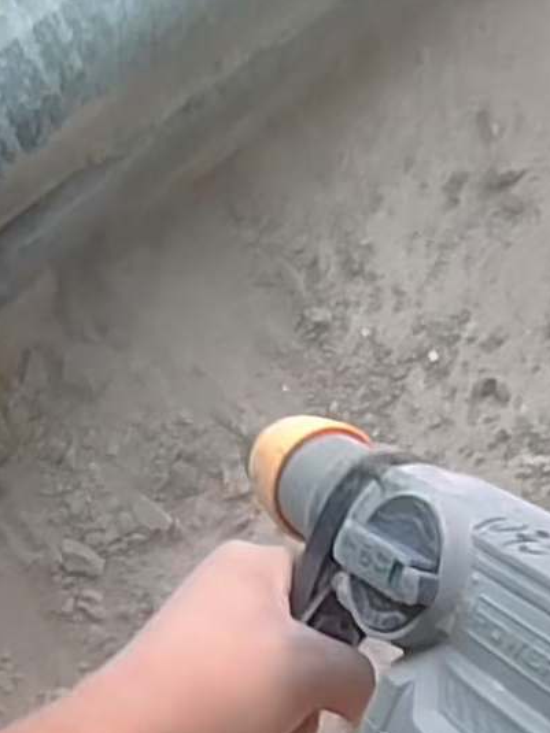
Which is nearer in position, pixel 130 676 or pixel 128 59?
pixel 130 676

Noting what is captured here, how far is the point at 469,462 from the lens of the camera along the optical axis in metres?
0.571

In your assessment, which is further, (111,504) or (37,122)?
(111,504)

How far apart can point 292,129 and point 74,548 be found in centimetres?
31.4

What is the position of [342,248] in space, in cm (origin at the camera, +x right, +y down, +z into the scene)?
(4.5, -7.5, 60.8)

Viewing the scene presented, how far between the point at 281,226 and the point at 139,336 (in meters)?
0.120

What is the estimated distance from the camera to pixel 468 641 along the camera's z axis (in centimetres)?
25.6

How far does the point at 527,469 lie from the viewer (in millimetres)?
567

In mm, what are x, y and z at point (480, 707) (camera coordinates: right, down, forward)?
(60, 99, 241)

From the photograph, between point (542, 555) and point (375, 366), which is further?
point (375, 366)

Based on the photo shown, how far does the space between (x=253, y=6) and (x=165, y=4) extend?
66mm

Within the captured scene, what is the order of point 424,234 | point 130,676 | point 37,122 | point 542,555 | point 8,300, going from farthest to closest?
1. point 424,234
2. point 8,300
3. point 37,122
4. point 130,676
5. point 542,555

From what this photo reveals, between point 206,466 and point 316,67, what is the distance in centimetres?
27.7

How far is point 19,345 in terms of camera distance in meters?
0.577

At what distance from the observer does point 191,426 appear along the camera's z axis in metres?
0.576

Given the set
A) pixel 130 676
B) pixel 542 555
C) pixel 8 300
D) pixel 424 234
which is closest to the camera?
pixel 542 555

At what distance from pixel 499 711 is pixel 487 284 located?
0.402m

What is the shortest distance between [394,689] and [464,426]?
12.90 inches

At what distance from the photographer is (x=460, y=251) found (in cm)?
60.8

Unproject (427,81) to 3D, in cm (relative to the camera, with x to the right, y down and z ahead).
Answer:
(10.3, -18.7, 63.5)

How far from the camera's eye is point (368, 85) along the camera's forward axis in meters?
0.631

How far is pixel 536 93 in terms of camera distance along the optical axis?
2.081 feet

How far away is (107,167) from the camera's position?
1.760 ft
